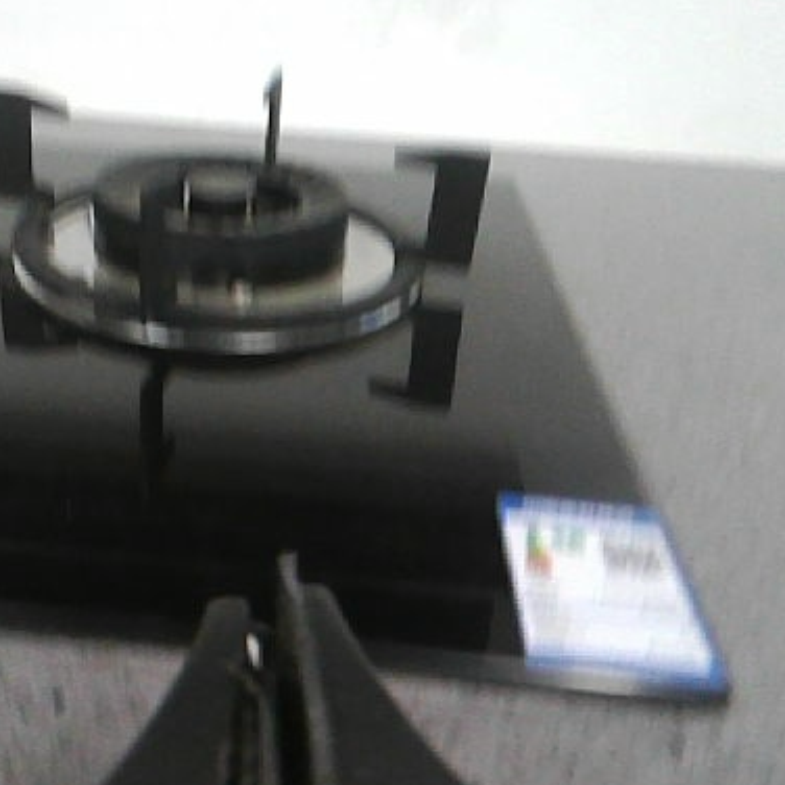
How far left/right must the TCP travel to sit in line with the blue label at (608, 589)?
(A) 86 mm to the left (B) 86 mm to the right
-> (B) 86 mm to the right
Does the TCP fall short of the blue label at (608, 589) after 60 mm along its heading?
(A) Yes (B) No
-> (A) Yes
